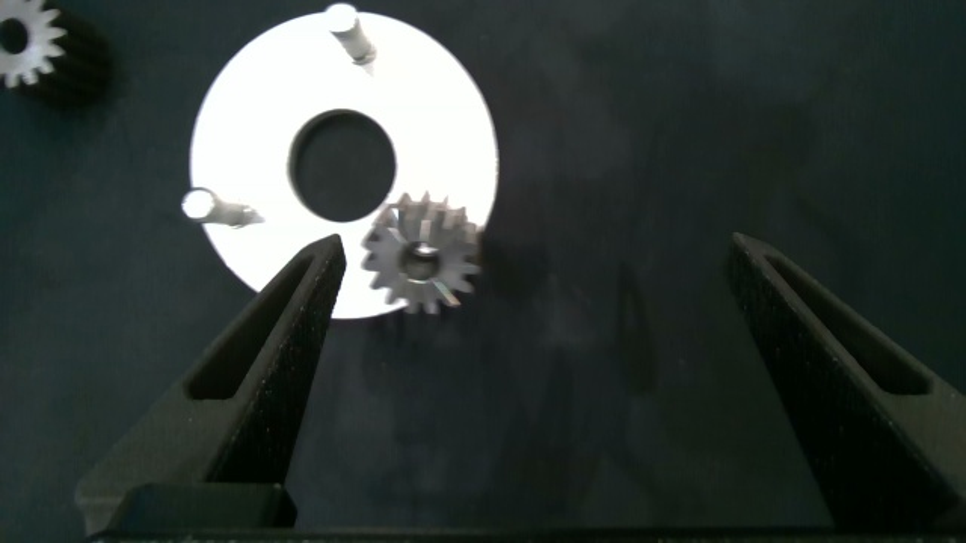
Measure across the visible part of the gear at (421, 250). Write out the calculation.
True size ≈ 3.8 cm
Opposite edges: (421, 201), (421, 308)
Size in the image = 308 - 201 = 107 px
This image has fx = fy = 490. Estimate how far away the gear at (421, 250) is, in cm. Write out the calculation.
Distance = focal length * true size / size in the image = 490 * 3.8 / 107 = 17.4 cm
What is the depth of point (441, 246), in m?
0.17
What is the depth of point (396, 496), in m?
0.23
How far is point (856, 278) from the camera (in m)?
0.22
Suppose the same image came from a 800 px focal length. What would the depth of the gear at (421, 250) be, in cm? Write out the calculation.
Distance = focal length * true size / size in the image = 800 * 3.8 / 107 = 28.4 cm
